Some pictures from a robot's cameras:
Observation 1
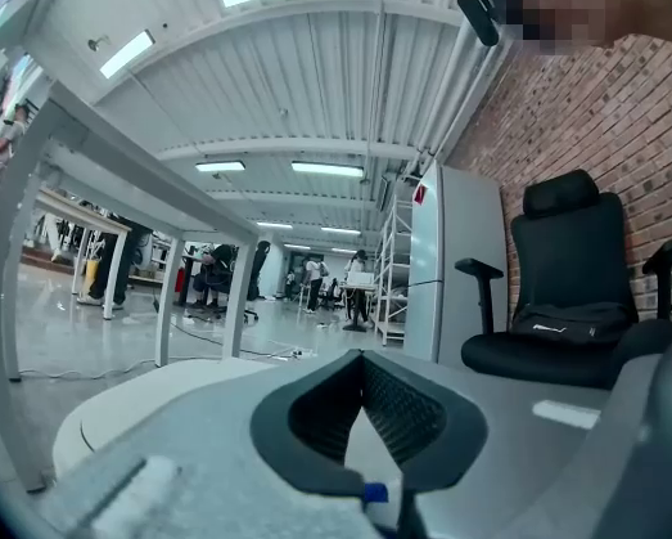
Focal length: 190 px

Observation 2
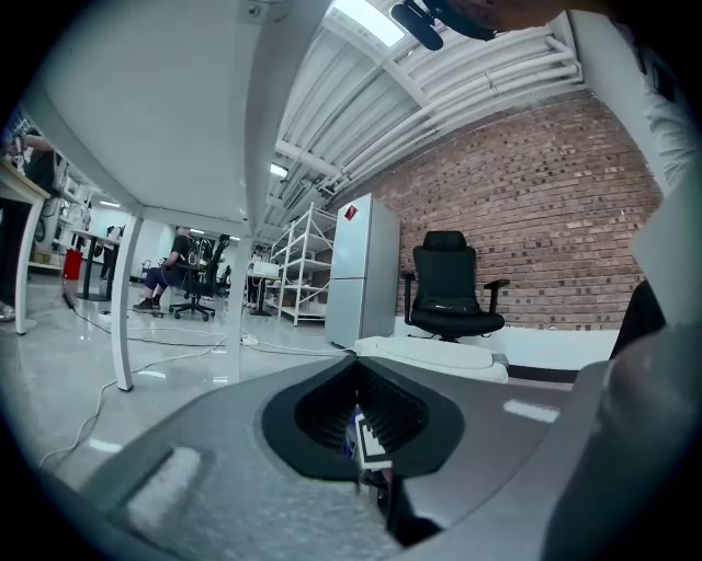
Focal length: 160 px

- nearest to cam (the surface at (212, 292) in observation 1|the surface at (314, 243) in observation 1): the surface at (212, 292) in observation 1
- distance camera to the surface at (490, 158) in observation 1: 1.18 m
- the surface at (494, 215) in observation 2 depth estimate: 1.09 m
